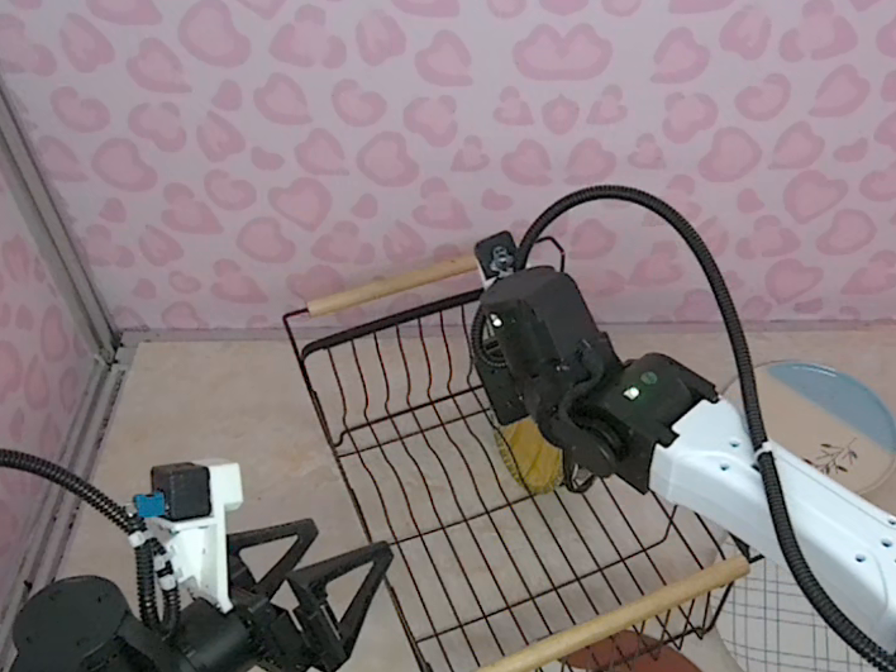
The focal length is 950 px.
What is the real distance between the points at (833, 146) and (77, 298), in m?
0.926
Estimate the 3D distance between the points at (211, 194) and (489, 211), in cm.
32.5
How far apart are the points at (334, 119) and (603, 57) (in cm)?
29.6
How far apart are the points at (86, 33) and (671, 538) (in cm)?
78.6
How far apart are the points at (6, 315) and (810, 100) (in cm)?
91.6
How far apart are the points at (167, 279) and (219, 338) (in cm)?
9.7
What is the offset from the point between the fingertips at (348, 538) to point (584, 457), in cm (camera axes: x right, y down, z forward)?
16.2, -5.9, -4.3
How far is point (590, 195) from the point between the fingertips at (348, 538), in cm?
29.8
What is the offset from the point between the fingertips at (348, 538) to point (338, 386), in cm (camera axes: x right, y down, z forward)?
-7.5, -11.7, 37.9
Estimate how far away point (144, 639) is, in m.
0.539
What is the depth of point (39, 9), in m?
0.934
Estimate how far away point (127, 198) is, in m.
1.102
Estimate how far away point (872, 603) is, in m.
0.523
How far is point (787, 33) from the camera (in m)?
0.965
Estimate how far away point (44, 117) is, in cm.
101.9
